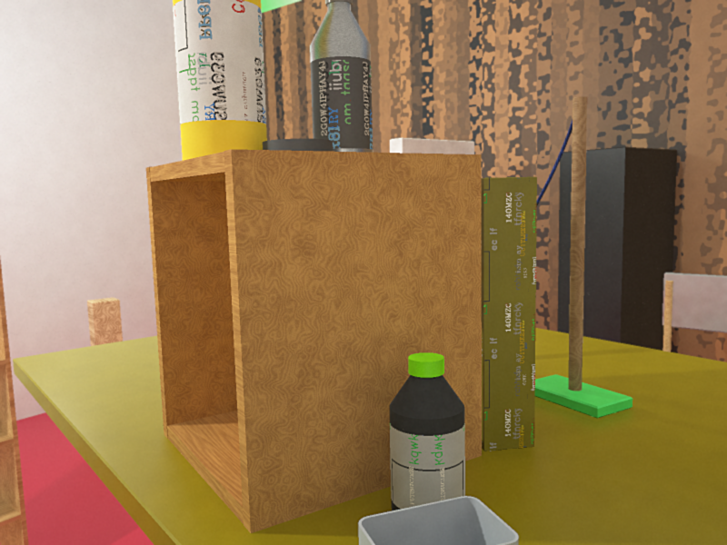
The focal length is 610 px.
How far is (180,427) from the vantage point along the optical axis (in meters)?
0.705

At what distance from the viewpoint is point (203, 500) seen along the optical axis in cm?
56.3

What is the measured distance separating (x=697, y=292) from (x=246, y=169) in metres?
2.353

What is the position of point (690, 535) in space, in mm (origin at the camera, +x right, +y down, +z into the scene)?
(259, 209, 487)

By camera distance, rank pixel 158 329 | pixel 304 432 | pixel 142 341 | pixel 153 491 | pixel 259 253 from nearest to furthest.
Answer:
pixel 259 253
pixel 304 432
pixel 153 491
pixel 158 329
pixel 142 341

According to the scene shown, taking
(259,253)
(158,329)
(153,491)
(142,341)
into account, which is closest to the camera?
(259,253)

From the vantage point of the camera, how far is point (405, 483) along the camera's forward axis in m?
0.503

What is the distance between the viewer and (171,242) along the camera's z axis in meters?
0.695

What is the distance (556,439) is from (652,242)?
2308mm

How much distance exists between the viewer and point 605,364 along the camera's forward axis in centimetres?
97.1

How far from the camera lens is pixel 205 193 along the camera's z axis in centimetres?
71.2

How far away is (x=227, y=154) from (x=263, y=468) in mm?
256

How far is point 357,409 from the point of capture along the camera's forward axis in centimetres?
55.4

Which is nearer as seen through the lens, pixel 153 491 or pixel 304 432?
pixel 304 432

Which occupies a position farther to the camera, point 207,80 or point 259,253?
point 207,80

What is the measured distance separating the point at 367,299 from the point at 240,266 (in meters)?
0.124

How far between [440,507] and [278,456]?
14.3 cm

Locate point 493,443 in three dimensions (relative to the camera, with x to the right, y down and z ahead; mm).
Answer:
(139, 183, 656)

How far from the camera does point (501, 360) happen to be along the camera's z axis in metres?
0.646

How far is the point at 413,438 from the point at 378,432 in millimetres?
81

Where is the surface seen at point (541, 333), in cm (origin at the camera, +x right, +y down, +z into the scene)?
(34.5, 11.9, 119.3)

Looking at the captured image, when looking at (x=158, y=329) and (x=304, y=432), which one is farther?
(x=158, y=329)

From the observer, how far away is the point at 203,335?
28.55 inches
